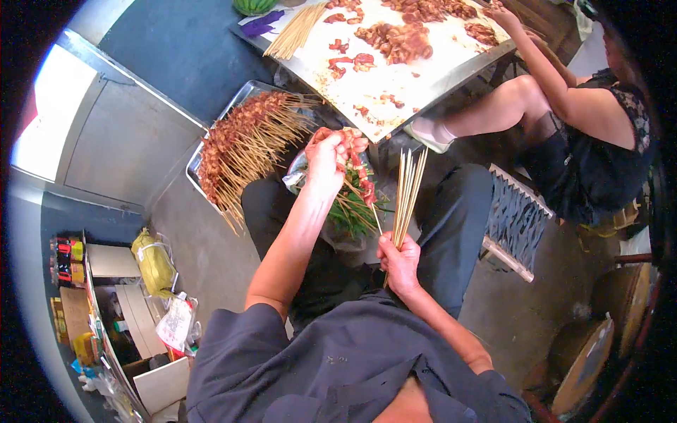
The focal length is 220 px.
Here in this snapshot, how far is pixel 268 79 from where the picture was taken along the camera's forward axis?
2.685ft

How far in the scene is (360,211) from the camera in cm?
58.3

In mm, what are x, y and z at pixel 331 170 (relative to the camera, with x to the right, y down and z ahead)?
(-9, -75, 345)

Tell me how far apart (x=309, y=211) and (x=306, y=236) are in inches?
1.65

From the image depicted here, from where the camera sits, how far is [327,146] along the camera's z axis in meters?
0.333

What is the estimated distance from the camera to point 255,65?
0.756 m

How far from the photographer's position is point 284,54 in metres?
0.429

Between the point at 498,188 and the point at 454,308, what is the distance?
38.1 centimetres

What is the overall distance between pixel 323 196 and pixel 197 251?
1.027m

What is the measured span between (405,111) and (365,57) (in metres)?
0.165

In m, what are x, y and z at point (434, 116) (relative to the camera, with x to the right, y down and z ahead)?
(0.323, -0.335, 0.612)

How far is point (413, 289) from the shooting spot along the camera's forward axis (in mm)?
362

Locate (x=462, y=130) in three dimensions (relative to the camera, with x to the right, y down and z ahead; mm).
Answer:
(394, -272, 560)

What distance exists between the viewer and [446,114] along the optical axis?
571mm

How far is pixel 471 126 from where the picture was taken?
521 millimetres

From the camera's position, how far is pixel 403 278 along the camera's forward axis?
14.22 inches
